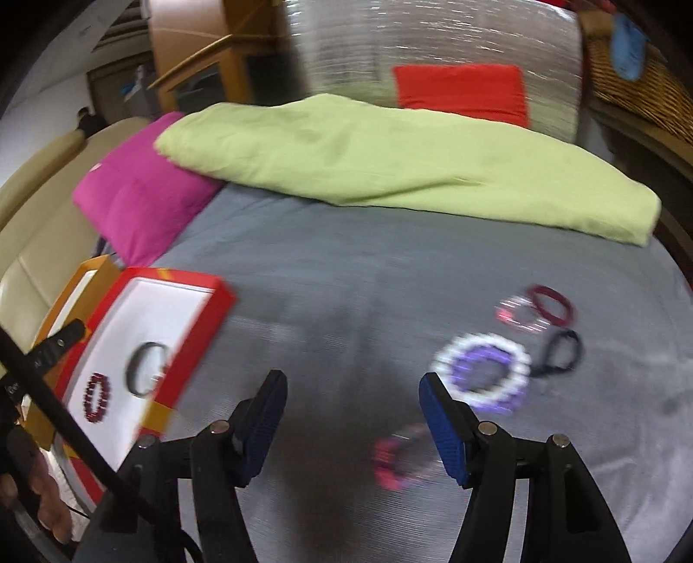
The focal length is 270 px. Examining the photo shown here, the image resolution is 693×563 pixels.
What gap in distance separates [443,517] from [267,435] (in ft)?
0.40

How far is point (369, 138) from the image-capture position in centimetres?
33.8

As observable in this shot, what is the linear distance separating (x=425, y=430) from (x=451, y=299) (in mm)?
119

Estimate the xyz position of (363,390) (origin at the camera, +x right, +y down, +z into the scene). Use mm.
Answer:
(9, 61, 184)

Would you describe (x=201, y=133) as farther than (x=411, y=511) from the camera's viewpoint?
Yes

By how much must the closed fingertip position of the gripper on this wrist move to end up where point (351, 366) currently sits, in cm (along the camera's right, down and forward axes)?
(-0.1, 1.0, 7.0)

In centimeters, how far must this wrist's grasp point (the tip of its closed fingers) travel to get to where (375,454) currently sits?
6.5

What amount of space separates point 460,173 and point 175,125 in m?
0.51

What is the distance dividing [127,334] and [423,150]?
18.27 inches

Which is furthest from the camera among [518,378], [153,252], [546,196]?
[153,252]

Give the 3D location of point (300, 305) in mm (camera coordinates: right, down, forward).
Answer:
(-47, 0, 248)

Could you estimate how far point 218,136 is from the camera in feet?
1.05

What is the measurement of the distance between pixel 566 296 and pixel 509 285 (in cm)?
6.8

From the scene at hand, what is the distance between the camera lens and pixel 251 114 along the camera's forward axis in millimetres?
364

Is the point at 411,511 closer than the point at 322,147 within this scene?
Yes

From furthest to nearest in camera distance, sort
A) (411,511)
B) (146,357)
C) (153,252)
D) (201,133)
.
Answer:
(153,252) → (201,133) → (146,357) → (411,511)

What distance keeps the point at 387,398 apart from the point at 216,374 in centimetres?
14.7

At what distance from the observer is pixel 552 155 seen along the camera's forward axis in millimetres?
270

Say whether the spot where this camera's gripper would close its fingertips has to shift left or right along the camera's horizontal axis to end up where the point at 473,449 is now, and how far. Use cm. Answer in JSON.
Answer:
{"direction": "right", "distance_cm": 3.7}

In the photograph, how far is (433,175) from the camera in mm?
305

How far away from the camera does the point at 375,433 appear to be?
0.530 ft

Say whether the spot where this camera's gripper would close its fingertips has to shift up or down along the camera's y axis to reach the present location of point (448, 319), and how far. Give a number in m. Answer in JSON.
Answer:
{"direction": "up", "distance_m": 0.025}

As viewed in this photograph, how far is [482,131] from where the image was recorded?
0.33 metres

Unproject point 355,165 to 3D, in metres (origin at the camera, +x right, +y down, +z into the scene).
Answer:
(0.007, -0.187, 0.321)

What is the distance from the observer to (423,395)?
10.5 centimetres

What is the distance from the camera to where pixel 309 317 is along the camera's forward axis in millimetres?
238

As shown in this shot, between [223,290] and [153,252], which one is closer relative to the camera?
[223,290]
